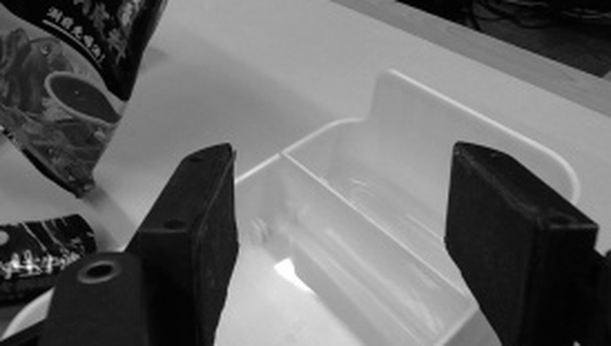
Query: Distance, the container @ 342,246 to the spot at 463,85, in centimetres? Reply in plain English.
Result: distance from the container @ 342,246 to the spot at 463,85 is roughly 20.5 cm
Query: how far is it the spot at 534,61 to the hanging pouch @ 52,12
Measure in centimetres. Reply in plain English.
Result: The 3D distance between the spot at 534,61 and the hanging pouch @ 52,12 comes to 40.3 cm.
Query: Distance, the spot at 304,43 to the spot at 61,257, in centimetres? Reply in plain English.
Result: The segment joining the spot at 304,43 and the spot at 61,257 has a length of 28.7 cm.
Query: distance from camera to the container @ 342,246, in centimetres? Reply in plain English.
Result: By my estimate, the container @ 342,246 is 27.2 cm from the camera.
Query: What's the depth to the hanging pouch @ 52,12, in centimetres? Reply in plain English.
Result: The hanging pouch @ 52,12 sits 25.1 cm from the camera.
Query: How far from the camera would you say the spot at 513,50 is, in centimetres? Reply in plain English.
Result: Measured from the camera, the spot at 513,50 is 46.8 cm away.
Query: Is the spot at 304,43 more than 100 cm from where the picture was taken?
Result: No.
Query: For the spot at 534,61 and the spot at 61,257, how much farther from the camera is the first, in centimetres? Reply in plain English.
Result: The camera's distance to the spot at 534,61 is greater than its distance to the spot at 61,257 by 16.4 cm.
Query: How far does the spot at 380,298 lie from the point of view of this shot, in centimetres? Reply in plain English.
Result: From where the picture was taken, the spot at 380,298 is about 26.5 cm away.
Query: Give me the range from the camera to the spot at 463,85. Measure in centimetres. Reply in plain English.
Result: The camera sees the spot at 463,85 at a depth of 40.2 cm.
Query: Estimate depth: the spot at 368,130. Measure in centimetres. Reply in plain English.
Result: The spot at 368,130 lies at roughly 29.7 cm from the camera.
